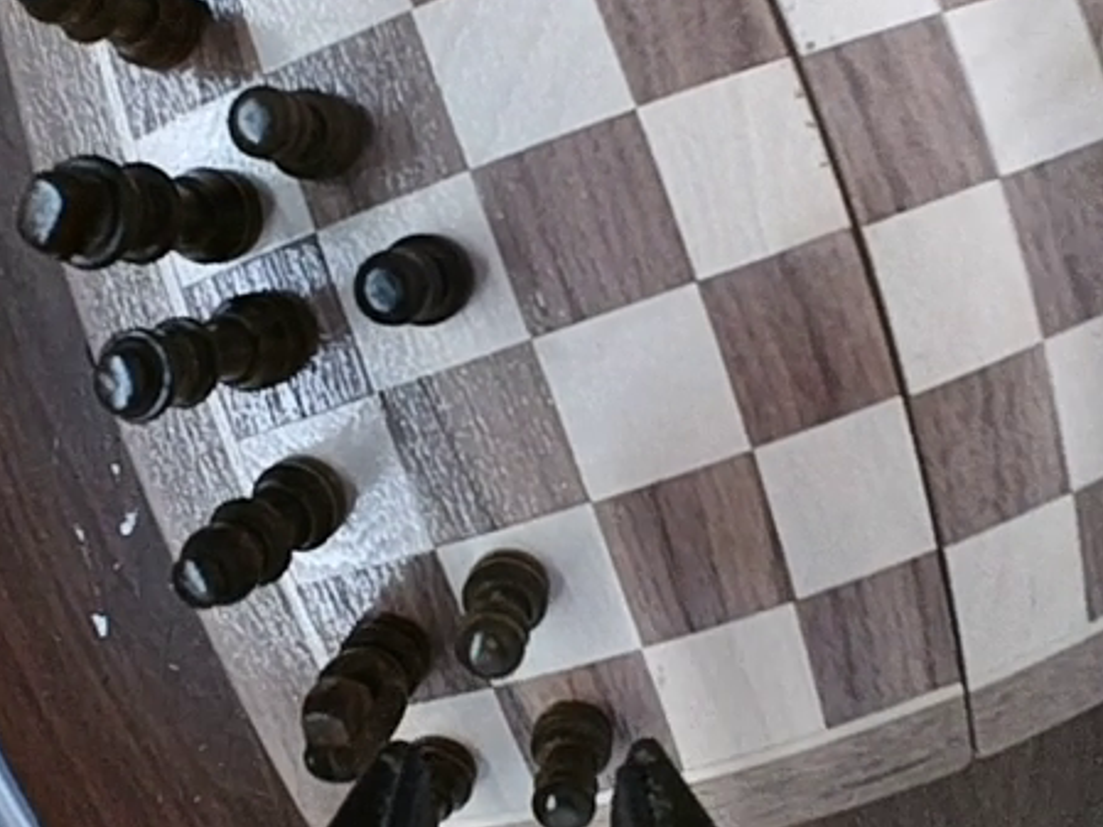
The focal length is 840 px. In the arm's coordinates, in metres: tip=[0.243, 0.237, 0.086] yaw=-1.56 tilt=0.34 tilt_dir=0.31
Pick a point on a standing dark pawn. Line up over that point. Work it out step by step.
Standing dark pawn: pixel (566, 761)
Where the gripper would land: (545, 629)
Offset right in the picture: about 0.004 m
Offset up in the picture: about -0.025 m
Picture right, in the arm's axes = (cos(yaw), sin(yaw)) = (cos(-1.56), sin(-1.56)) = (0.011, -1.000)
Picture up, in the arm's axes = (-sin(yaw), cos(yaw)) = (1.000, 0.011)
Move = offset right * picture right + offset up * picture up = 0.004 * (0.011, -1.000) + (-0.025) * (1.000, 0.011) = (-0.025, -0.004) m
Target = tip + move = (0.243, 0.237) + (-0.025, -0.004) = (0.218, 0.233) m
Distance to move = sqrt((-0.025)^2 + (-0.004)^2) = 0.025 m
Already lined up (within 0.02 m)? 0.025 >= 0.02, so no
